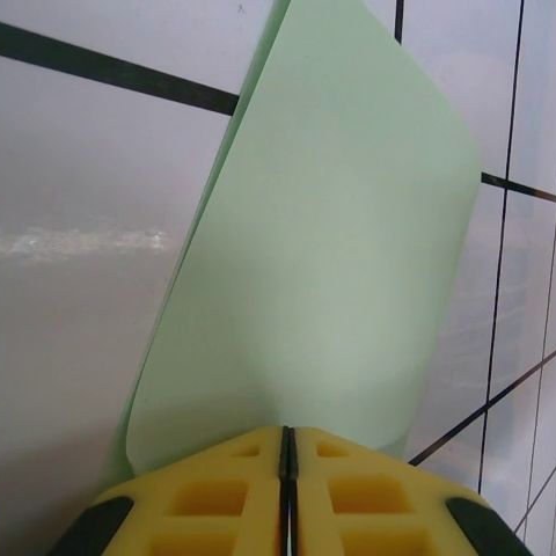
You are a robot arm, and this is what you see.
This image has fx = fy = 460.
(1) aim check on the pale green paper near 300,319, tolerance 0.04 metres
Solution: Yes.
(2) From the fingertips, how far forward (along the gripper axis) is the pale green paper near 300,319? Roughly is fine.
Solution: About 2 centimetres, forward only.
